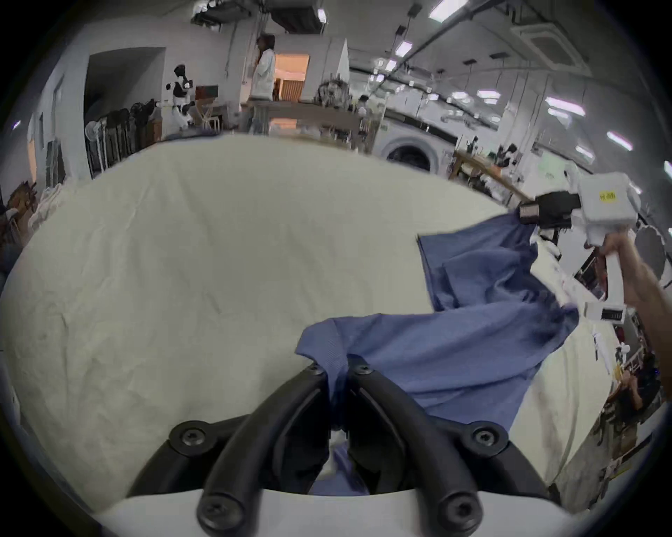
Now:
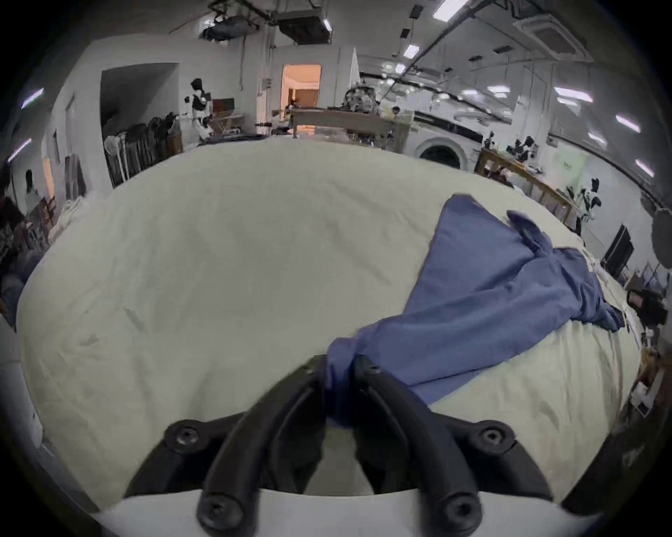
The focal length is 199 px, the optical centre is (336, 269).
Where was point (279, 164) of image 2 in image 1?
[209, 174]
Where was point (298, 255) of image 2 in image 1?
[171, 280]
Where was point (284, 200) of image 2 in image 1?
[186, 220]
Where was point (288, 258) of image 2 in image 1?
[163, 283]
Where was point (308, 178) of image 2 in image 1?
[223, 191]
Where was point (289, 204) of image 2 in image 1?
[188, 225]
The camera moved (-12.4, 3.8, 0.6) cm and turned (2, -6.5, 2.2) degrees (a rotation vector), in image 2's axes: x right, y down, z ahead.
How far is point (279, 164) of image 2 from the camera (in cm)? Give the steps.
Match in image 1: (209, 174)
Lens distortion: too large to triangulate
Depth: about 38.1 cm
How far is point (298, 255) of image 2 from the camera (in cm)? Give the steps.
Match in image 1: (171, 280)
Lens distortion: too large to triangulate
Depth: about 18.1 cm
